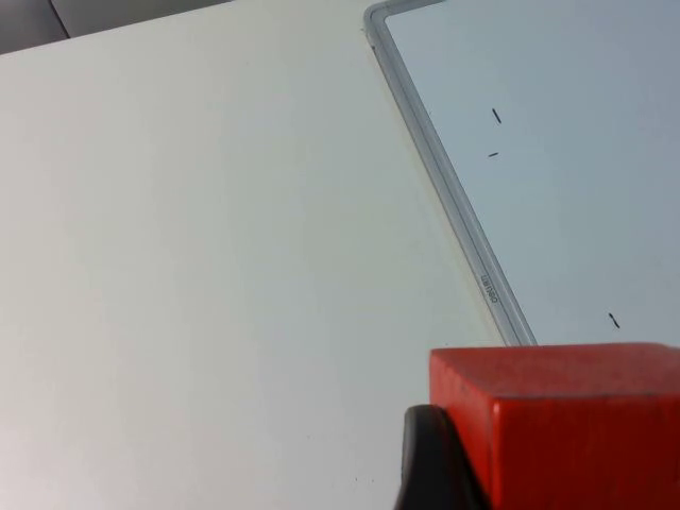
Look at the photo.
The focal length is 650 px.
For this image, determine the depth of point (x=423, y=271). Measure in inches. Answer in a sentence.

The camera sees point (x=423, y=271) at a depth of 18.1 inches.

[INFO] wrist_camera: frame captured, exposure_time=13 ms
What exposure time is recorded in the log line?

13 ms

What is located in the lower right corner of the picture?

It is a red, box-shaped object.

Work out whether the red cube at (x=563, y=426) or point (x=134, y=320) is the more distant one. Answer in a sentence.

Between the red cube at (x=563, y=426) and point (x=134, y=320), the object deeper in the scene is point (x=134, y=320).

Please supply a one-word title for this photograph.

Whiteboard

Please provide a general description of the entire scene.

The photograph shows a plain, pale surface with a grey-framed white panel resembling a whiteboard at the upper right, bearing a few short dark marks. A red, box-shaped object with a black part beside it occupies the lower right corner.

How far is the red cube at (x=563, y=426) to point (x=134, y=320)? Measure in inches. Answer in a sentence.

A string stretched from the red cube at (x=563, y=426) to point (x=134, y=320) would measure 15.8 inches.

